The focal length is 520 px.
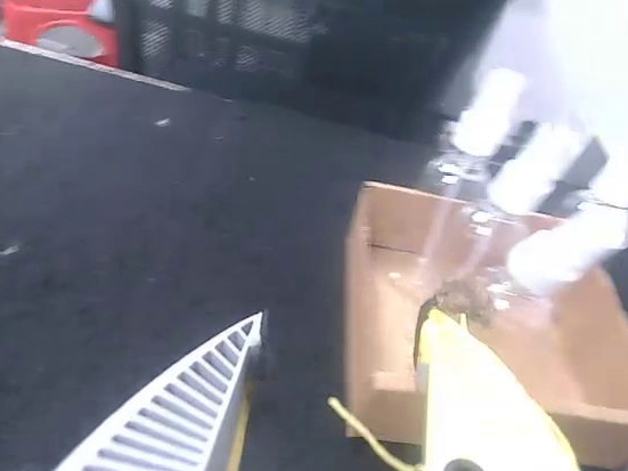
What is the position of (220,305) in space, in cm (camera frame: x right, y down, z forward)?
(-5.7, 4.3, 32.0)

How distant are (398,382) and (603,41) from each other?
1.188m

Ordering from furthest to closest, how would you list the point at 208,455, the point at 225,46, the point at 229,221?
1. the point at 225,46
2. the point at 229,221
3. the point at 208,455

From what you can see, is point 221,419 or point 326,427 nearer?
point 221,419

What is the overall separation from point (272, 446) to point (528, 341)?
0.189 m

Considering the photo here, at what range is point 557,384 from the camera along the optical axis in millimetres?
327

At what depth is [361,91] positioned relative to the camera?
670 millimetres

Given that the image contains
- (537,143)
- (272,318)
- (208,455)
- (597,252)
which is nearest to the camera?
(208,455)

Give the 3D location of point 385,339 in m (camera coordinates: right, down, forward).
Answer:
(0.045, 0.065, 0.324)

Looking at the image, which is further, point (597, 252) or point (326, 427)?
point (326, 427)

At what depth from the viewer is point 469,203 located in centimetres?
29.5

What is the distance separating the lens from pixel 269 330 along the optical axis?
313 millimetres

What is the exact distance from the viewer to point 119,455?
0.270 feet

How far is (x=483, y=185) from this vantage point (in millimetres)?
302

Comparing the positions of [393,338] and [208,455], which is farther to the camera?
[393,338]

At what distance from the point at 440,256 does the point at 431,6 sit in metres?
0.373

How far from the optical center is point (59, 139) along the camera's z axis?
40.2 centimetres

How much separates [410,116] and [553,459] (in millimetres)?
647

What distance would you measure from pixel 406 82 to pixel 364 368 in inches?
18.77

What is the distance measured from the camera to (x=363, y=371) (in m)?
0.266

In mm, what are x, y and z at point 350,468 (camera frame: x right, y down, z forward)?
(18, 117, 263)

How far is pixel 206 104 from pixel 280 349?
0.268 m

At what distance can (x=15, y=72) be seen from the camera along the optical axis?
0.455 metres
